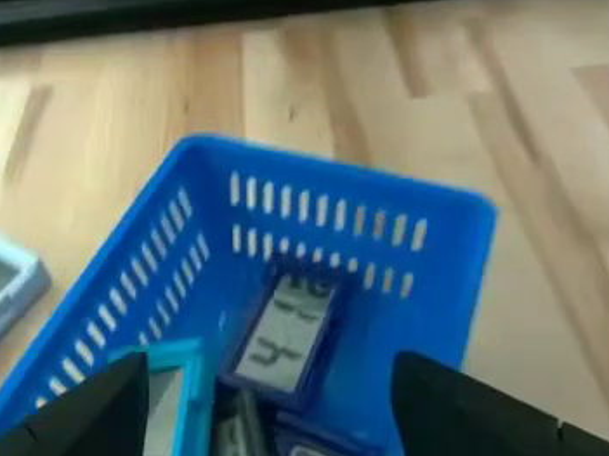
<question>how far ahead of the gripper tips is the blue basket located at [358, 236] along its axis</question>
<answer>10.0cm</answer>
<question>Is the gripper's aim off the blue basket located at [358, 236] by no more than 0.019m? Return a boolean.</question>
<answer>False</answer>
